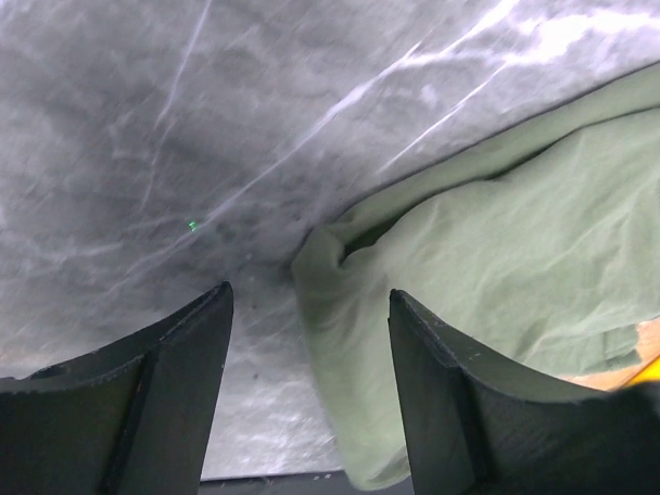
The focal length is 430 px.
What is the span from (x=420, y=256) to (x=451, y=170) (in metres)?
0.03

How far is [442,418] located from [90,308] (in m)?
0.11

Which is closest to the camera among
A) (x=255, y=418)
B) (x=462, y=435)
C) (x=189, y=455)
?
(x=462, y=435)

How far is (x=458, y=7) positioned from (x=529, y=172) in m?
0.07

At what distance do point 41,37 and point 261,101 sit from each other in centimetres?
5.1

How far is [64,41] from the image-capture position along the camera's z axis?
3.53 inches

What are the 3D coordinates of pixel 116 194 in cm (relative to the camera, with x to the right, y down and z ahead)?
(-5.8, -1.4, 11.5)

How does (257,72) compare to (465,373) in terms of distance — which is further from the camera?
(257,72)

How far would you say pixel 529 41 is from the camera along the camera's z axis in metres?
0.14

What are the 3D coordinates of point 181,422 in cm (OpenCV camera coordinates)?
(-3.5, 4.2, 10.0)

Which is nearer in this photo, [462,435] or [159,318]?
[462,435]

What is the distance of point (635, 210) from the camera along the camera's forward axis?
212 mm

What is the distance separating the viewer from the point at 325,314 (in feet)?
0.51

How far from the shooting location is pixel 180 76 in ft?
0.34

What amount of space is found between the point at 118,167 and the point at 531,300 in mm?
191

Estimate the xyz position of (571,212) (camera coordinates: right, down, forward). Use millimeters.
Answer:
(109, -16, 191)

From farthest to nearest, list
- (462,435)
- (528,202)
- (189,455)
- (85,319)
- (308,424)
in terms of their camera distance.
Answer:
(308,424) → (528,202) → (85,319) → (189,455) → (462,435)

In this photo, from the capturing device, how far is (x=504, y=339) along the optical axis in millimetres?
215

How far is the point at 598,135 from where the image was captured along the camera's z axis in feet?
0.57

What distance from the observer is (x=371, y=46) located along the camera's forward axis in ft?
0.39

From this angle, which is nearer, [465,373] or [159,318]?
[465,373]

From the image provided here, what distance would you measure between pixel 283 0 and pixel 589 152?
140 millimetres

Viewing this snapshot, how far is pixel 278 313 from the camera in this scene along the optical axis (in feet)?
0.56
